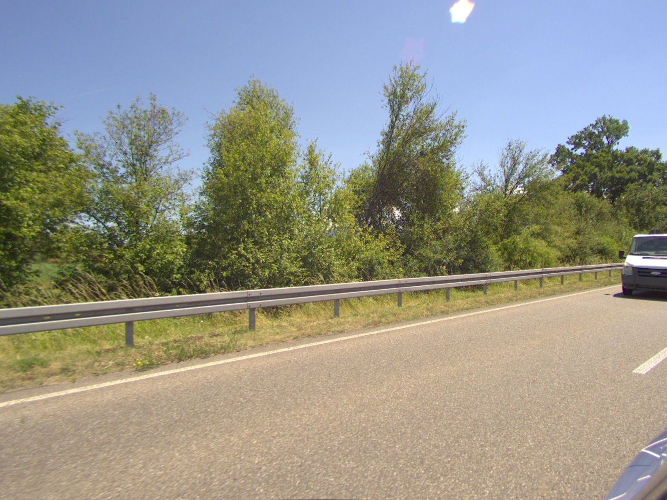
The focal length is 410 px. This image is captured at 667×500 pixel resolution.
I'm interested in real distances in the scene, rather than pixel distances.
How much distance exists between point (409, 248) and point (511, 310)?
8.26 m

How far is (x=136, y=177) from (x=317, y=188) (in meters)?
5.81

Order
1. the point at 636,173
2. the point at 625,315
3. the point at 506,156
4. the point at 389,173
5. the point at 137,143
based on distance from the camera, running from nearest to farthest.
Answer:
the point at 625,315 < the point at 137,143 < the point at 389,173 < the point at 506,156 < the point at 636,173

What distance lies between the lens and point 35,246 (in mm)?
13767

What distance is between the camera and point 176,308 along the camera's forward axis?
6156 mm

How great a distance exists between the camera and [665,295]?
13.0 m

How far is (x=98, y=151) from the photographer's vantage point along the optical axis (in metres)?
10.1

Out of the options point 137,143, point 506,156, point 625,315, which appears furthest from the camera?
point 506,156

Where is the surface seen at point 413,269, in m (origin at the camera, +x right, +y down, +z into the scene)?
(3.14, 0.75, 16.43)

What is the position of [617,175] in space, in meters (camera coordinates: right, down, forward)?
(30.15, -7.65, 44.66)

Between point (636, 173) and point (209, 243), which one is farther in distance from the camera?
point (636, 173)

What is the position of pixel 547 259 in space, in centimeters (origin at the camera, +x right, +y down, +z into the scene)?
(1072, 47, 2099)

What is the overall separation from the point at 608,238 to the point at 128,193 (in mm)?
31755

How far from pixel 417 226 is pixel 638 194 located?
120 ft

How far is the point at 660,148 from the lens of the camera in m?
47.2

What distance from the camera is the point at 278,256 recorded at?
1112cm

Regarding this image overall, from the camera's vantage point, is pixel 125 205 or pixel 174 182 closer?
pixel 125 205

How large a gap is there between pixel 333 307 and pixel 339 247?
4.73 meters

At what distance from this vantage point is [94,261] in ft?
30.1

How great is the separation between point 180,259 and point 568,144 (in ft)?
208

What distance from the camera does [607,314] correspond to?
365 inches

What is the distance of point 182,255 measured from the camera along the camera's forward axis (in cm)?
1024

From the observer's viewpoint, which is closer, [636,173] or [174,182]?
[174,182]
